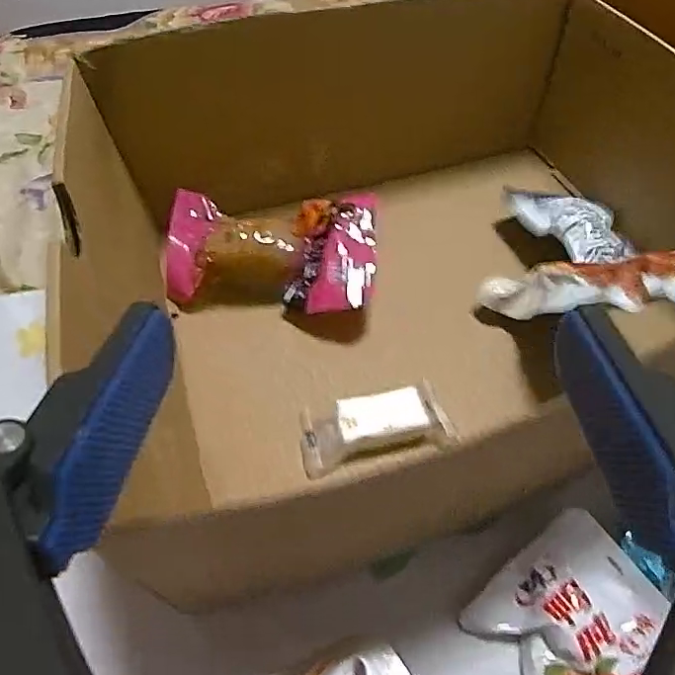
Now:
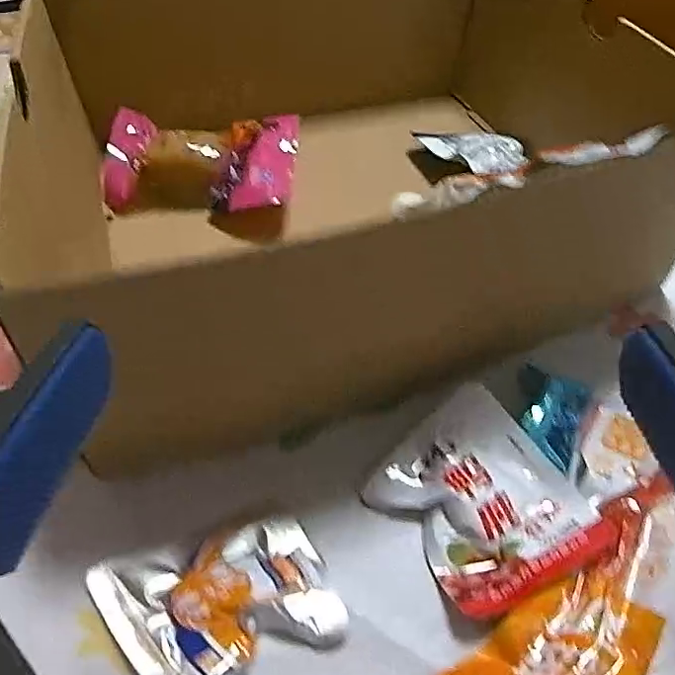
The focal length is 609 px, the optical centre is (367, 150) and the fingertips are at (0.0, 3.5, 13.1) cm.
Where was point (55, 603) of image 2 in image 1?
out of view
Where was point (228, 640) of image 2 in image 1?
out of view
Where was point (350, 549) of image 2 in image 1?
[447, 673]
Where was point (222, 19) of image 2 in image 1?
[287, 87]
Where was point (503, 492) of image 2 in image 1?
[601, 614]
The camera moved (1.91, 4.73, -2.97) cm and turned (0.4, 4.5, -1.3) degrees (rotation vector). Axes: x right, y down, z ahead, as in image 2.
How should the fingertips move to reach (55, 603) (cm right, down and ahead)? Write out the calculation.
Match in image 1: out of view, so can't triangulate
Depth ≈ 15.2 cm
Right of the camera ≈ -11.3 cm
Down from the camera ≈ 16.4 cm
From the fingertips = (right, down, depth) − fingertips = (-11.3, 16.4, 15.2) − (0.0, 3.5, 13.1) = (-11.3, 12.9, 2.1) cm
Between the fingers? no
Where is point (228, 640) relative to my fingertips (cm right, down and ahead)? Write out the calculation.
Match in image 1: out of view, so can't triangulate
Depth ≈ 14.6 cm
Right of the camera ≈ -4.5 cm
Down from the camera ≈ 16.0 cm
From the fingertips = (right, down, depth) − fingertips = (-4.5, 16.0, 14.6) − (0.0, 3.5, 13.1) = (-4.5, 12.5, 1.5) cm
Between the fingers? no
